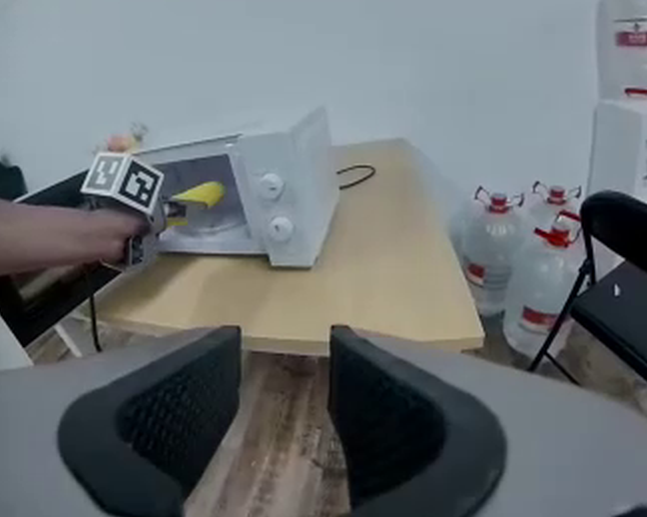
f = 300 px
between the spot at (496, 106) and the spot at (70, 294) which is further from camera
the spot at (496, 106)
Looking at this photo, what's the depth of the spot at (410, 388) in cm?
7.8cm
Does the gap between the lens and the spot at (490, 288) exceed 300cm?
no
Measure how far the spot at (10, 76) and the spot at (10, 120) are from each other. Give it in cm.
33.2cm
